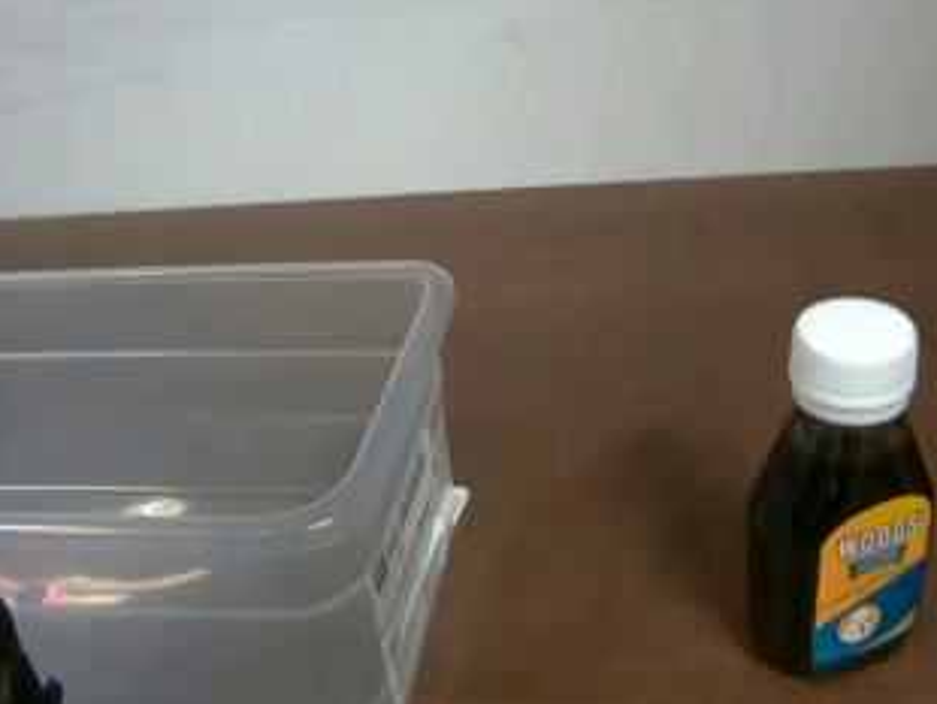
Estimate the bottle located at (841, 497)'s real width, not how big it looks in the image.
5 centimeters
Which is nearest the camera out of the container located at (128, 448) and the bottle located at (841, 497)?
the bottle
width of the white cap located at (853, 339)?
3 centimeters
